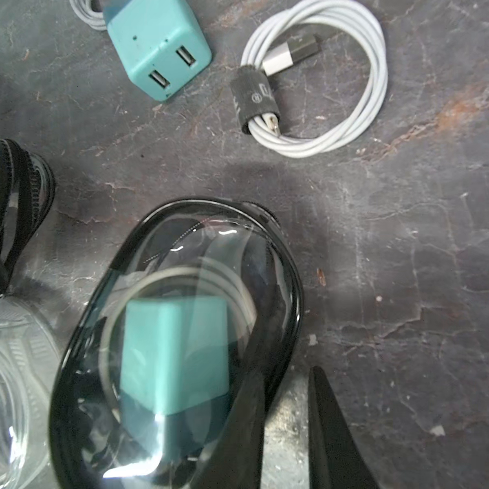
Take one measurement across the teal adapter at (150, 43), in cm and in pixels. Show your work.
Physical size ≈ 4.2 cm
Edge pixels: (120, 58), (197, 22)
Size in pixels = √((197 − 120)² + (58 − 22)²) = 85 px
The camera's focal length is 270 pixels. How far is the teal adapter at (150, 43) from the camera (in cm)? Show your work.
Depth = focal length × physical size ÷ size in pixels = 270 × 4.2 ÷ 85 = 13.3 cm
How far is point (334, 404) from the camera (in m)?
0.080
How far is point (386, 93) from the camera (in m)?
0.119
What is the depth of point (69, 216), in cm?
17.3
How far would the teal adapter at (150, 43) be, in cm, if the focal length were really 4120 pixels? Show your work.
Depth = focal length × physical size ÷ size in pixels = 4120 × 4.2 ÷ 85 = 203.6 cm
